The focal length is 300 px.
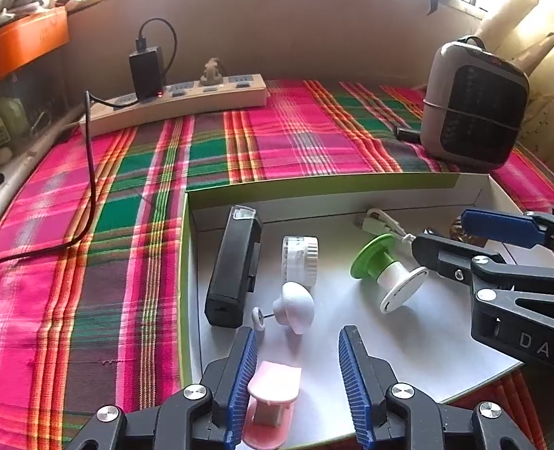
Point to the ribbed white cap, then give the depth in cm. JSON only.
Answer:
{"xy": [300, 260], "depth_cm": 15.1}

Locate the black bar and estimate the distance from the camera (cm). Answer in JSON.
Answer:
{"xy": [233, 269], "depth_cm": 14.3}

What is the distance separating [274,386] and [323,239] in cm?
11.9

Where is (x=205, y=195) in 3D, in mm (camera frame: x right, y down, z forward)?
(-44, -19, 180)

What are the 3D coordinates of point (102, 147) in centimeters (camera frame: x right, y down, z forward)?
(-21.0, -9.8, 30.8)

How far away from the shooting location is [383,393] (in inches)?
2.76

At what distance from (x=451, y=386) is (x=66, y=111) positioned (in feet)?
2.20

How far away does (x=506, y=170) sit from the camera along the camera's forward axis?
0.29 metres

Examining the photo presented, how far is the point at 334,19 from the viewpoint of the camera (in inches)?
16.85

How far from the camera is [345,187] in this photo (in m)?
0.20

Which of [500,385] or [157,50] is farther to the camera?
[157,50]

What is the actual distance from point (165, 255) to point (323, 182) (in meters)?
0.11

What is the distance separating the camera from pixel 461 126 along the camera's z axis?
246 mm

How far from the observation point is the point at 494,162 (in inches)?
10.22

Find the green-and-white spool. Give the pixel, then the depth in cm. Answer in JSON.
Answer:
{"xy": [386, 271], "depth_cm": 14.7}

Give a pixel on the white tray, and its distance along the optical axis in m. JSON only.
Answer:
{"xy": [441, 202], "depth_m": 0.218}

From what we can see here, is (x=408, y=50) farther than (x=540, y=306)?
Yes

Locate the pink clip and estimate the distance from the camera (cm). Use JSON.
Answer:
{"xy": [271, 406], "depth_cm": 8.8}

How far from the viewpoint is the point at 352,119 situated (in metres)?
0.35

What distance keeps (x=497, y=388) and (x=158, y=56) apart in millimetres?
465

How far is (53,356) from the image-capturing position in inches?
5.11

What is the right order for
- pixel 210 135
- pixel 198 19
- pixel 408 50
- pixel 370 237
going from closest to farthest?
pixel 370 237 → pixel 210 135 → pixel 198 19 → pixel 408 50
